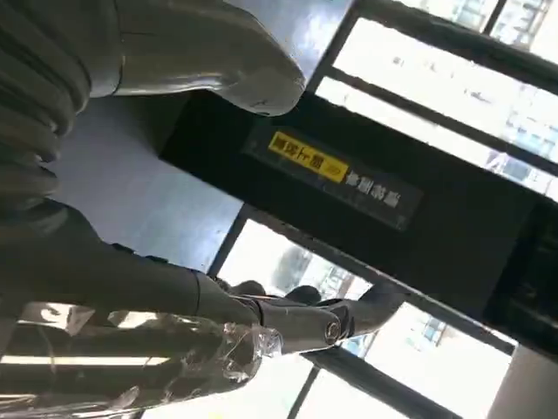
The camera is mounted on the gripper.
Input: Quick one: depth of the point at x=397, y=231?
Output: about 15.4 inches
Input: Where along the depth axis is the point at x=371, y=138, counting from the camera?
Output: about 16.1 inches
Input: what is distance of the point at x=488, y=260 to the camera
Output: about 14.4 inches
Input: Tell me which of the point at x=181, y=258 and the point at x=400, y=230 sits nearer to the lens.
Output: the point at x=400, y=230
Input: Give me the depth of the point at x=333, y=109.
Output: about 16.6 inches
